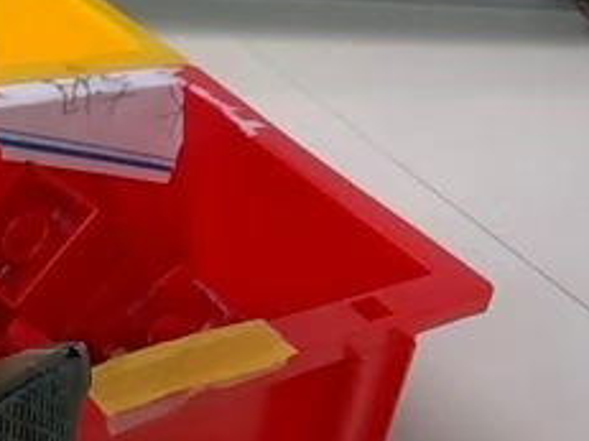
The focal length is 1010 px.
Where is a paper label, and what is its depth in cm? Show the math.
Position in the image: (75, 123)
Edge pixels: (72, 80), (72, 169)
Apparent size = 169 - 80 = 89 px
True size ~ 2.3 cm
Depth = focal length * true size / apparent size = 1010 * 2.3 / 89 = 26.1 cm
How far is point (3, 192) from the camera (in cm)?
24.8
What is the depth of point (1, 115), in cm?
23.8
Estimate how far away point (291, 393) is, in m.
0.203
